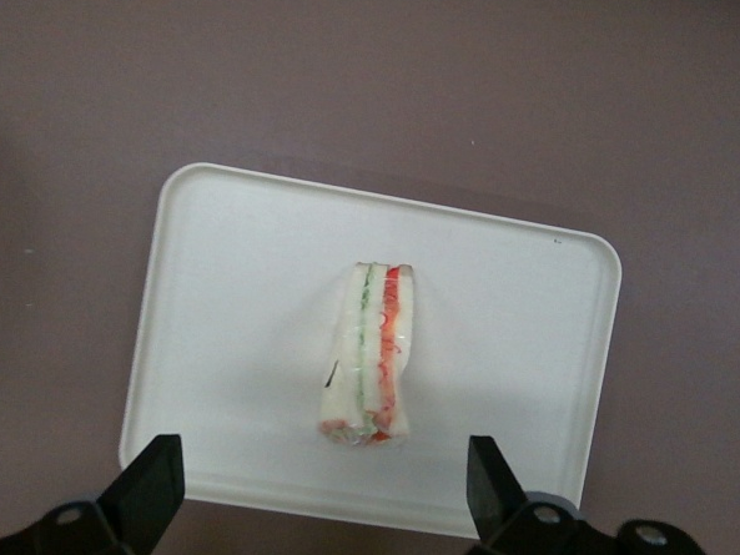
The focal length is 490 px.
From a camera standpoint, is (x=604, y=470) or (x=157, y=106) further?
(x=604, y=470)

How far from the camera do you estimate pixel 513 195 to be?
15.82 inches

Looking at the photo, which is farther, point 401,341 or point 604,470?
point 604,470

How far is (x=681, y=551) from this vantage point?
0.091 metres

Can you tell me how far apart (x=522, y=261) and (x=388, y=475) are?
0.684 ft

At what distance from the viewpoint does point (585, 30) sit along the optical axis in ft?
1.331

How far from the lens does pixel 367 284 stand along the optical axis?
381mm

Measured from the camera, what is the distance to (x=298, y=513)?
1.277 feet

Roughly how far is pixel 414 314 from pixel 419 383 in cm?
5.7

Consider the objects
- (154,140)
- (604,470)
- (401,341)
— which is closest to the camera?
(401,341)

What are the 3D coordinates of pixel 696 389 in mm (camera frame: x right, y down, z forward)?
(281, 97, 414)

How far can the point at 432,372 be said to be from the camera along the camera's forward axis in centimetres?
39.7

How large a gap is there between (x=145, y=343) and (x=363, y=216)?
0.659 ft

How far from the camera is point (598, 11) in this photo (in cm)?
40.6

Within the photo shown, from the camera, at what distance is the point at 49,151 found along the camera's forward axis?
377 mm

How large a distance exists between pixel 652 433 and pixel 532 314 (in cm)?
14.8

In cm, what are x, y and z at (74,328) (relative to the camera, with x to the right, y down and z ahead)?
(-23.5, 4.1, 37.9)

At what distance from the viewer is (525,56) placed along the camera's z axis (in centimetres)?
40.2

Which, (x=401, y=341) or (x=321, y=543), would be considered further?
(x=321, y=543)

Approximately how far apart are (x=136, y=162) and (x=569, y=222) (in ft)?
1.165

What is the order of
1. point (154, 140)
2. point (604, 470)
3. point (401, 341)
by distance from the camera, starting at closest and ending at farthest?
1. point (401, 341)
2. point (154, 140)
3. point (604, 470)

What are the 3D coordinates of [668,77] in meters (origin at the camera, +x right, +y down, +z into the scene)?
(0.251, -0.168, 0.411)

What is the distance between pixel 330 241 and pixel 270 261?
0.050 m
